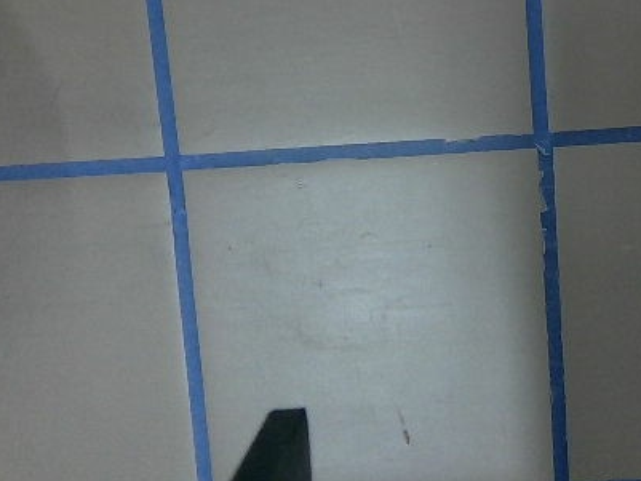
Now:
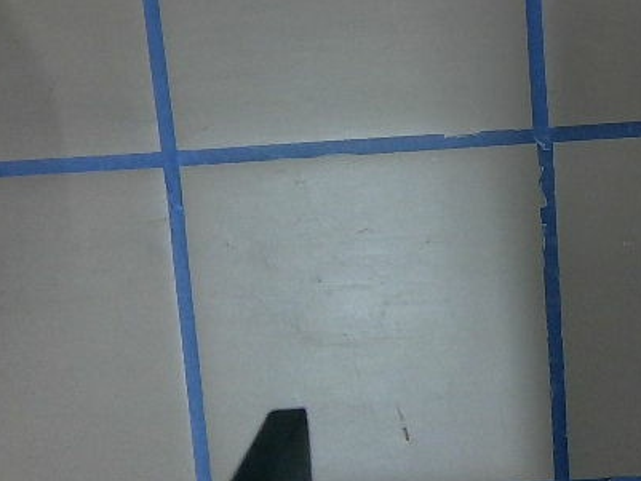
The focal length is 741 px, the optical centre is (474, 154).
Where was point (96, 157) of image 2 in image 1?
[99, 161]
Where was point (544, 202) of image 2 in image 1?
[544, 206]
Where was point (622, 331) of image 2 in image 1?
[622, 335]
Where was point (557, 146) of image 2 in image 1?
[557, 150]
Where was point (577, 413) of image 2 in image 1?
[577, 416]
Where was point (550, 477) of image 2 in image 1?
[550, 480]
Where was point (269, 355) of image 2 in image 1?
[270, 358]
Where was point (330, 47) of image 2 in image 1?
[332, 52]
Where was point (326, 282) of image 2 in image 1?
[328, 285]
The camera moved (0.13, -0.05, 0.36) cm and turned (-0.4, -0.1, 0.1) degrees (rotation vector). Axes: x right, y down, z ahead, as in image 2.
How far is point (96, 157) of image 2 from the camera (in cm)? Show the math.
Match in image 1: (99, 161)
Lens distortion: small
With the camera's turn undone = (99, 161) rotated by (0.4, 0.1, -0.1) degrees = (101, 156)
Shift in x = 101 - 96 = 5 px, too small to triangulate
Depth: about 47.6 cm
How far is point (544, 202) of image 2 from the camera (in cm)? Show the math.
Match in image 1: (544, 206)
Lens distortion: small
With the camera's turn undone = (544, 206) rotated by (0.4, 0.1, -0.1) degrees = (545, 201)
Shift in x = 545 - 544 = 1 px, too small to triangulate
Depth: about 47.8 cm
